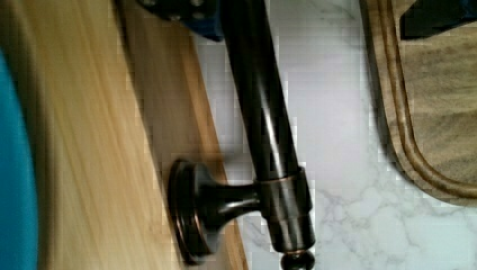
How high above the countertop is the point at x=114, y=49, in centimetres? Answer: 12.7
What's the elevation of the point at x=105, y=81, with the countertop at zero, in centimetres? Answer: 12.7
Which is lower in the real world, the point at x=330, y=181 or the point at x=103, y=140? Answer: point at x=330, y=181
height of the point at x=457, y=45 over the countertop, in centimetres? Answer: 1.5
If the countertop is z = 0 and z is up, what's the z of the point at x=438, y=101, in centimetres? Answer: 1.6
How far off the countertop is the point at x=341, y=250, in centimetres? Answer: 0.0
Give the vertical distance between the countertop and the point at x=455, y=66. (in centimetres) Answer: 1.5
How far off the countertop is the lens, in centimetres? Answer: 24.3
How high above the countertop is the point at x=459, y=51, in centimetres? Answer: 1.5
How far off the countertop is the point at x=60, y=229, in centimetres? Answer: 12.8
